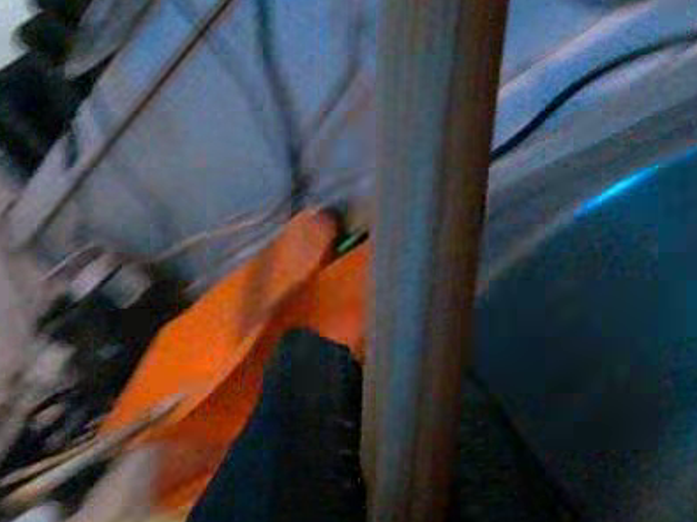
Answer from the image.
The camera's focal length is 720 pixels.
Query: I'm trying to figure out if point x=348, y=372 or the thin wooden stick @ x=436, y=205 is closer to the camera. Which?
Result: thin wooden stick @ x=436, y=205
